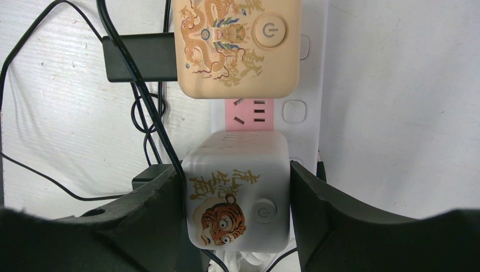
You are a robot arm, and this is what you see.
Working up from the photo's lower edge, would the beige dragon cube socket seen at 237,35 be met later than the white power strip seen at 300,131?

yes

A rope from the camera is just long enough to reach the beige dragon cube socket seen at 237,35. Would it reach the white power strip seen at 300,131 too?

no

